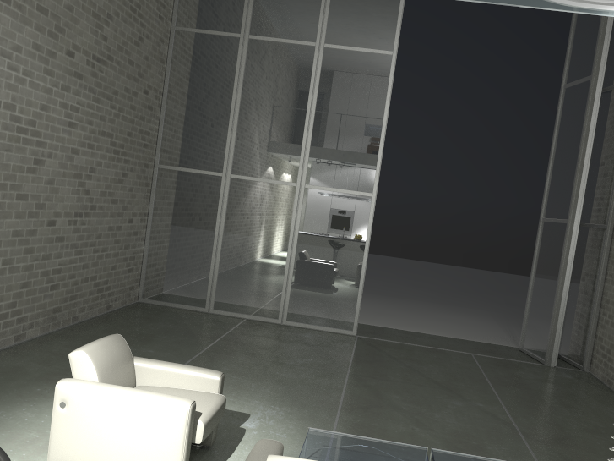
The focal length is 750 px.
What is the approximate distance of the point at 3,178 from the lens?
6.72 m

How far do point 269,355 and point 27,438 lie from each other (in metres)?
3.91

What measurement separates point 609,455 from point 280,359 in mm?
3560

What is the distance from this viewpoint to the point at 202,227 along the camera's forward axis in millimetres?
10847

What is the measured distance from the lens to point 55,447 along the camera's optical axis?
4372 mm

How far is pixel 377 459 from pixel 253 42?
24.4 ft

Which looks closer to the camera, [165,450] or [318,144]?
[165,450]

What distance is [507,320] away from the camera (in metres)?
15.1

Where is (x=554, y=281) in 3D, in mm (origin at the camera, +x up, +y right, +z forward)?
(-712, 3463, 10499)

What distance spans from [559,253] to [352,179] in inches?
120

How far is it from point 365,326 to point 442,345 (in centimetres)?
131

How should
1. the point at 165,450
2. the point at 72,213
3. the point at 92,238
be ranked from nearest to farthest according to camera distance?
1. the point at 165,450
2. the point at 72,213
3. the point at 92,238

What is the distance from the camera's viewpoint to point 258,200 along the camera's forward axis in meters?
10.7

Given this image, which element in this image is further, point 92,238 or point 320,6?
point 320,6

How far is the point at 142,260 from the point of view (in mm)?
10947

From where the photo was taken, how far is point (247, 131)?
10.7 meters

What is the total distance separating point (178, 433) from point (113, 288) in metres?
5.92

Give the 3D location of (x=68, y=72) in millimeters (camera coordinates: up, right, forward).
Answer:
(1622, -2451, 7750)

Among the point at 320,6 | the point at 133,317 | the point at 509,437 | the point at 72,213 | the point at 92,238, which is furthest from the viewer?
the point at 320,6

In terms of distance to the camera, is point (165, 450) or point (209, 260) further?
point (209, 260)

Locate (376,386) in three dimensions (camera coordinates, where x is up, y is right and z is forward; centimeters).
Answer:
(-161, 72, 772)

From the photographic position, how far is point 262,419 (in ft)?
19.6

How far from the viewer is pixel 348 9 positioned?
10558 mm
